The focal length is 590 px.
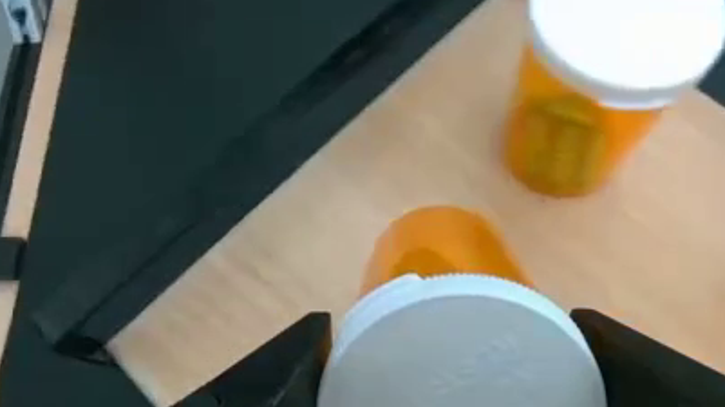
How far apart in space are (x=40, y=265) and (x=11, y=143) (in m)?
0.09

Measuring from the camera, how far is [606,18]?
0.13 metres

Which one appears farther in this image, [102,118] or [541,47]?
[102,118]

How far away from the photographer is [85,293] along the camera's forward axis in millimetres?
148

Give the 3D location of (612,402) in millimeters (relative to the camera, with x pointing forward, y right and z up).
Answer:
(85, 37, -30)

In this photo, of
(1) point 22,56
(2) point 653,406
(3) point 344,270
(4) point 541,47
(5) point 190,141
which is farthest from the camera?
(1) point 22,56

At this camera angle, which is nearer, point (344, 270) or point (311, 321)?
point (311, 321)

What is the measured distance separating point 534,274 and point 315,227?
2.70 inches

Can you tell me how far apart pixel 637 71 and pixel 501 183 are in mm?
67

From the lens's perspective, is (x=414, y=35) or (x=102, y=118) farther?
(x=102, y=118)

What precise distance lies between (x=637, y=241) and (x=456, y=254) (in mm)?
93

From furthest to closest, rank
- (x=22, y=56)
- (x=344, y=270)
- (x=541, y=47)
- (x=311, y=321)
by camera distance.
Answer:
(x=22, y=56) > (x=344, y=270) > (x=541, y=47) > (x=311, y=321)

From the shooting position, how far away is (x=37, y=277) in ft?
1.12

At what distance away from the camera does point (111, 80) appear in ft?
1.29

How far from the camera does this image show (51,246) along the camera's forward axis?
0.35 metres

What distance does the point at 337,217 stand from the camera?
18.5cm

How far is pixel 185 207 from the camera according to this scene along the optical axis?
0.519 feet

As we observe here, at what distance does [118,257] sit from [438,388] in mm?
100

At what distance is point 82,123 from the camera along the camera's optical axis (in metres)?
0.38

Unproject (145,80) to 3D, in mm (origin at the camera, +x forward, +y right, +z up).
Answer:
(390, -140, 79)

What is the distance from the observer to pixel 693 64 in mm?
126

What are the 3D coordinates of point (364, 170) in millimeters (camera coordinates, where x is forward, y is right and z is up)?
(191, 1, 10)

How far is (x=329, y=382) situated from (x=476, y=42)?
0.15 metres
